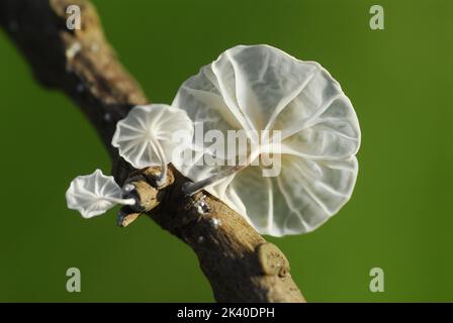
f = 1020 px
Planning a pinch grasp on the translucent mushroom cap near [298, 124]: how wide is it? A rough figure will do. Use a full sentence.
A grasp on the translucent mushroom cap near [298, 124] requires a jaw opening of about 2 cm.
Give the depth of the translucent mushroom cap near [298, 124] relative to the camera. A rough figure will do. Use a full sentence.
The z-distance from the camera to the translucent mushroom cap near [298, 124] is 10 cm.
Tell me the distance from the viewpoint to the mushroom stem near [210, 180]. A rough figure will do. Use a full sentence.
From the viewpoint of this photo, the mushroom stem near [210, 180] is 10 cm away.
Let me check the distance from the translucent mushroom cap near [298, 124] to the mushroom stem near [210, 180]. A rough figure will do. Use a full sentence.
The segment joining the translucent mushroom cap near [298, 124] and the mushroom stem near [210, 180] has a length of 1 cm.
